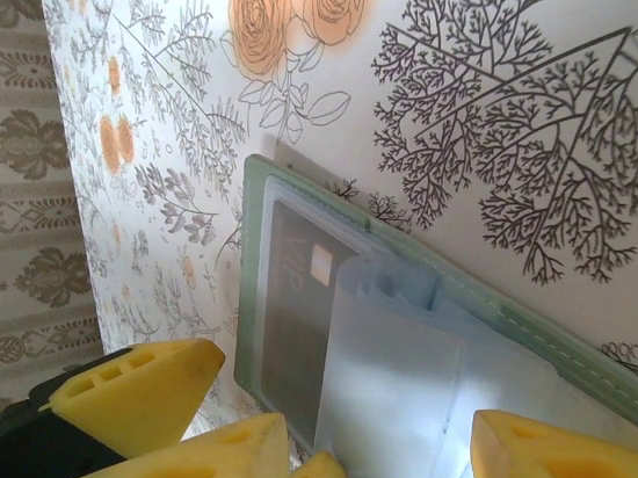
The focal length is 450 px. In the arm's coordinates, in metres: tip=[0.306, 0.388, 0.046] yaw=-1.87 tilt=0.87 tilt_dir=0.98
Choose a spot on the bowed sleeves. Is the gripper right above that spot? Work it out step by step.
Bowed sleeves: pixel (394, 412)
Going straight down, the gripper lands at: (436, 401)
Error right in the picture: about -0.011 m
Error up in the picture: about -0.008 m
Picture right, in the arm's axes = (cos(yaw), sin(yaw)) = (cos(-1.87), sin(-1.87)) = (-0.295, -0.956)
Picture up, in the arm's axes = (-sin(yaw), cos(yaw)) = (0.956, -0.295)
Move = error right * picture right + error up * picture up = -0.011 * (-0.295, -0.956) + (-0.008) * (0.956, -0.295) = (-0.004, 0.013) m
Goal = tip + move = (0.306, 0.388) + (-0.004, 0.013) = (0.302, 0.401) m
Distance to move = sqrt((-0.004)^2 + 0.013^2) = 0.014 m
Lined up (within 0.02 m)? 0.014 < 0.02, so yes
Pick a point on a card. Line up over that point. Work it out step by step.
Card: pixel (291, 318)
Going straight down, the gripper lands at: (436, 401)
Error right in the picture: about -0.072 m
Error up in the picture: about 0.000 m
Picture right, in the arm's axes = (cos(yaw), sin(yaw)) = (cos(-1.87), sin(-1.87)) = (-0.295, -0.956)
Picture up, in the arm's axes = (-sin(yaw), cos(yaw)) = (0.956, -0.295)
Move = error right * picture right + error up * picture up = -0.072 * (-0.295, -0.956) + 0.000 * (0.956, -0.295) = (0.021, 0.069) m
Goal = tip + move = (0.306, 0.388) + (0.021, 0.069) = (0.327, 0.457) m
Distance to move = sqrt(0.021^2 + 0.069^2) = 0.072 m
Lined up already (within 0.02 m)? 0.072 >= 0.02, so no
